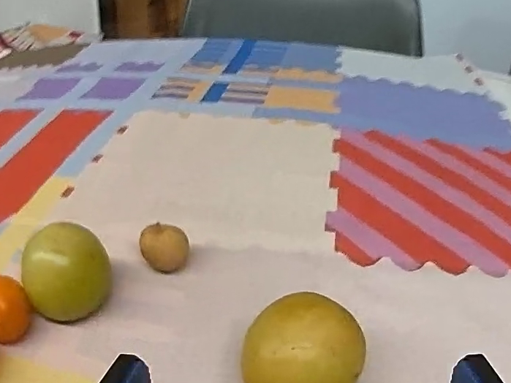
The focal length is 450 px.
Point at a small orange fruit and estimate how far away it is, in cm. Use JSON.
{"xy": [3, 305], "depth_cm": 17.9}
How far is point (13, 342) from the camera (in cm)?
19.2
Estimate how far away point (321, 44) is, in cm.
63.2
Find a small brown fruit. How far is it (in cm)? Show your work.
Pixel: (161, 243)
Edge pixels: (159, 271), (168, 224)
Size in the image = sqrt((168 - 159)^2 + (271 - 224)^2) = 48 px
Physical size ≈ 2.6 cm
Distance from the camera = focal length * physical size / size in the image = 450 * 2.6 / 48 = 24.4 cm
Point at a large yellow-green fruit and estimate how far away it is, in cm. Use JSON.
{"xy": [303, 351], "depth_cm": 16.1}
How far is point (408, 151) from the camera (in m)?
0.370
